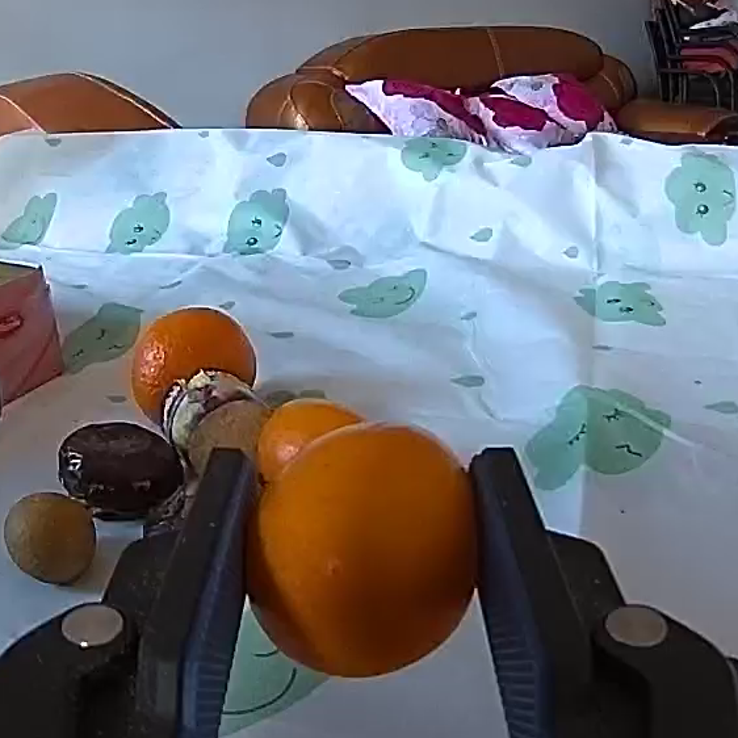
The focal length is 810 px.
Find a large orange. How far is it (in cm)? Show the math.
Position in the image: (188, 340)
Opposite edges: (130, 380), (245, 333)
Span in the image = √((245 − 130)² + (380 − 333)²) = 124 px
Physical span ≈ 4.5 cm
Distance = focal length × physical span ÷ span in the image = 810 × 4.5 ÷ 124 = 29.4 cm
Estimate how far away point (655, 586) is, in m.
0.19
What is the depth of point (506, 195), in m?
0.49
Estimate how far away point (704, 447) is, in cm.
24.9
